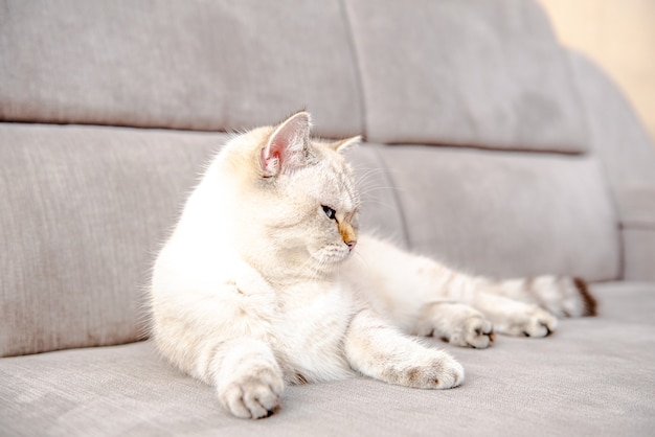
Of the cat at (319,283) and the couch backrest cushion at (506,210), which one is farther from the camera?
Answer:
The couch backrest cushion.
